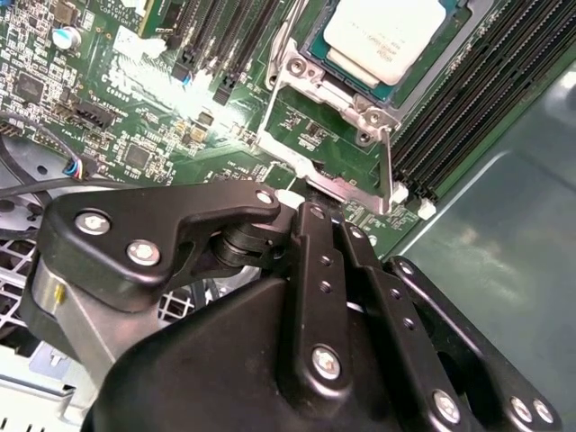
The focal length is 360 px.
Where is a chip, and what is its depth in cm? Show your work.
Position in the image: (29, 87)
Opposite edges: (17, 84), (41, 93)
Apparent size = √((41 − 17)² + (93 − 84)²) = 26 px
True size ≈ 1.2 cm
Distance = focal length × true size ÷ apparent size = 360 × 1.2 ÷ 26 = 16.6 cm
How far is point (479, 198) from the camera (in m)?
0.19
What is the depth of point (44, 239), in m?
0.07
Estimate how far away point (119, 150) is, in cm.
19.4
